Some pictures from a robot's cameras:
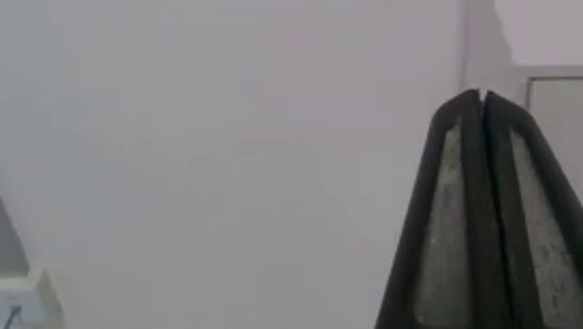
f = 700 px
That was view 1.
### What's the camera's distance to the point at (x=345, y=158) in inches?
26.8

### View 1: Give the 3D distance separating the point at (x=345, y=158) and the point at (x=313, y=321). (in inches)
9.3

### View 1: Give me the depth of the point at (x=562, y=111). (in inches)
14.3

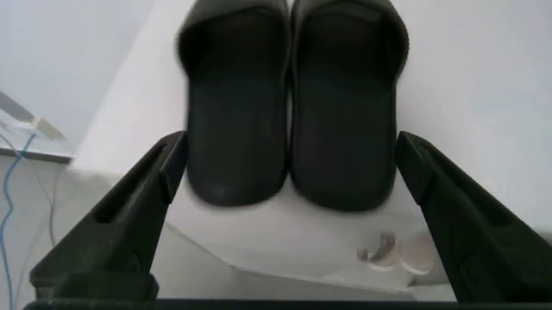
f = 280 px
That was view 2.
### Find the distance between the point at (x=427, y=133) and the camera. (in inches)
7.9

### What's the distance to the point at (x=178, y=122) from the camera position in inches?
8.6

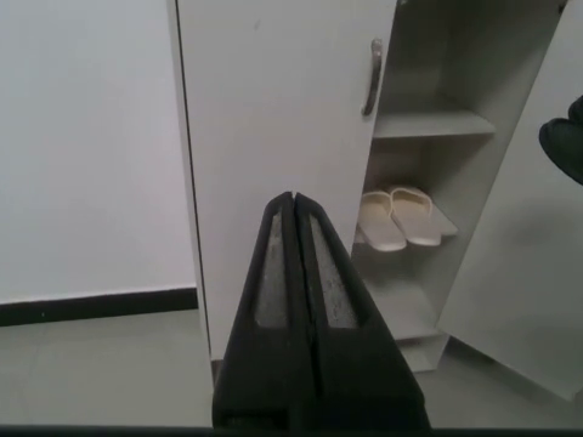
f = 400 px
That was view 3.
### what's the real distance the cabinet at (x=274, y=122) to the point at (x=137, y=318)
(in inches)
22.4

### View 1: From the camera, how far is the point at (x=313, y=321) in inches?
32.5

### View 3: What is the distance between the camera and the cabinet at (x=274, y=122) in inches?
15.9

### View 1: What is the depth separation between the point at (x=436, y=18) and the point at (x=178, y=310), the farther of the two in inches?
9.7

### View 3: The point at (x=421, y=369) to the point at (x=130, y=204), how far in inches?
23.9

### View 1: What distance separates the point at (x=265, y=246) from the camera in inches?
30.0

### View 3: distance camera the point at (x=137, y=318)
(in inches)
31.0

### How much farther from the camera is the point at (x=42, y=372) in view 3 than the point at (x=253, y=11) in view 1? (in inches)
3.6

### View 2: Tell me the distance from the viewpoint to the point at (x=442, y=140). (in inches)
7.7

